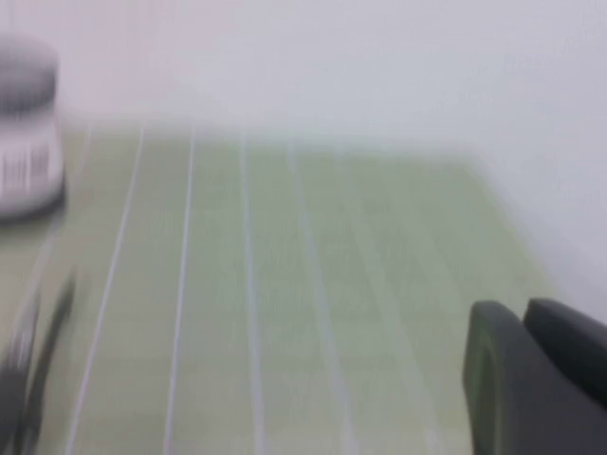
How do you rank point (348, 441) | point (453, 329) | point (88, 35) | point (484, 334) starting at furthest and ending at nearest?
point (88, 35) → point (453, 329) → point (348, 441) → point (484, 334)

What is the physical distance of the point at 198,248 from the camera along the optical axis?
0.47 metres

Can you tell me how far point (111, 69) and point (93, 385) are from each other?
32.5cm

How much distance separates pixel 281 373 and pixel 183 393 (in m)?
0.06

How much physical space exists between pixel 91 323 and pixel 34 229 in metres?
0.10

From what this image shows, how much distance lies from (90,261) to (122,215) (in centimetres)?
6.4

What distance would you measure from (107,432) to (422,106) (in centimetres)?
42.2

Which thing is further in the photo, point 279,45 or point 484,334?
point 279,45

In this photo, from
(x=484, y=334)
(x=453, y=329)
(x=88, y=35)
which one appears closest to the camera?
(x=484, y=334)

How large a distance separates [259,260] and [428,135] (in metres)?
0.24

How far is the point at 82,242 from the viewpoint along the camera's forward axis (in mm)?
457

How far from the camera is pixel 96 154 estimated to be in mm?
569

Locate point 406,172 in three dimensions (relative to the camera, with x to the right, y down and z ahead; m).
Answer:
(0.112, -0.073, 0.617)

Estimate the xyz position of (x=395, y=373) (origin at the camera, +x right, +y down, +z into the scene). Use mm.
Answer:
(61, 86, 373)

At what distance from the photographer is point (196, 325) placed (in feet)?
1.28

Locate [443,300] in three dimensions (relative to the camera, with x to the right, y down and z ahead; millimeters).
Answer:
(109, 46, 444)

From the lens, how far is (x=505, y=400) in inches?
3.41

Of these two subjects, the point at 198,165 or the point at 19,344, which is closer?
the point at 19,344

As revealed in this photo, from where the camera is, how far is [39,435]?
305mm

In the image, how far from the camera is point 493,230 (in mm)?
538

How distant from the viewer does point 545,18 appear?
54.1 centimetres

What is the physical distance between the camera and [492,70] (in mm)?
564
